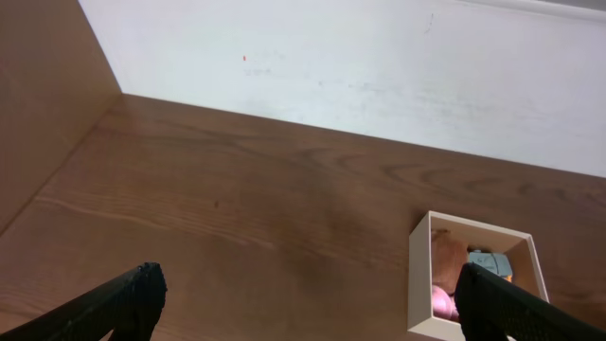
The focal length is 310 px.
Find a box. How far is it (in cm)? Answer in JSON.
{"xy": [507, 242], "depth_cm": 56.1}
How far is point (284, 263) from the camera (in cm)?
58.0
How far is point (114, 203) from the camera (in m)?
0.626
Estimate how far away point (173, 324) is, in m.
0.503
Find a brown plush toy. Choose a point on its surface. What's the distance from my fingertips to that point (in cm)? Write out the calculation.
Where the fingertips would meet: pixel (301, 279), depth ~ 9.5 cm
Brown plush toy: pixel (449, 249), depth ~ 52.6 cm
Ahead = object depth - fingertip depth = 52.6 - 9.5 = 43.1 cm
Right of the fingertips ~ 24.9 cm
Down from the fingertips ~ 10.1 cm
Distance = sqrt(ahead**2 + right**2 + down**2) = sqrt(43.1**2 + 24.9**2 + 10.1**2) = 50.8 cm
